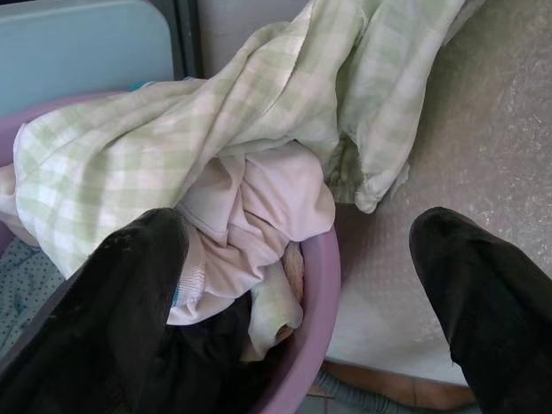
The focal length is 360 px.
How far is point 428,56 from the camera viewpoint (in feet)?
0.66

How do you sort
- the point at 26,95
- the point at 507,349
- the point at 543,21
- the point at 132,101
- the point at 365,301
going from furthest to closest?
1. the point at 365,301
2. the point at 26,95
3. the point at 132,101
4. the point at 543,21
5. the point at 507,349

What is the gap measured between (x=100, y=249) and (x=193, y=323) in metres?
0.20

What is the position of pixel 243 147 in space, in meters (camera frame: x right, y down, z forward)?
(-0.024, -0.043, 0.260)

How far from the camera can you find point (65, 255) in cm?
20.2

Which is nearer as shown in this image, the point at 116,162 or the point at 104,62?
the point at 116,162

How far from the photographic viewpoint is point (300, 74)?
0.744 ft

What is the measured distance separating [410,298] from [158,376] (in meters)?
0.20

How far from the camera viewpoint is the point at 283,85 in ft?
0.74

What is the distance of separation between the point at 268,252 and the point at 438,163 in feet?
0.43

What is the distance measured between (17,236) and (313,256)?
0.883 feet

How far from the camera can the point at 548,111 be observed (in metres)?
0.17

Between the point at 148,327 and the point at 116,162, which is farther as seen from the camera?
the point at 116,162

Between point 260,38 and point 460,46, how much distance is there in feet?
0.39

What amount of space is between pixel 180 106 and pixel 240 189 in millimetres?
75

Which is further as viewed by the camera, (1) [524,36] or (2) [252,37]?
(2) [252,37]

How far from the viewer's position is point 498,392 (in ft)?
0.22

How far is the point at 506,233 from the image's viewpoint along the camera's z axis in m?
0.22

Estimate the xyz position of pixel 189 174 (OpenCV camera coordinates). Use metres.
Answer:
(-0.049, -0.019, 0.206)

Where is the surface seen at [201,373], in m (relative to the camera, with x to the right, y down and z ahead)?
(-0.052, 0.115, 0.247)

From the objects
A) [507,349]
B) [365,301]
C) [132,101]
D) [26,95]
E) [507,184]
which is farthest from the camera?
[365,301]

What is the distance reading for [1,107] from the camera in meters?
0.30

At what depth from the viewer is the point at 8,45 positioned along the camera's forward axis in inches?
11.12
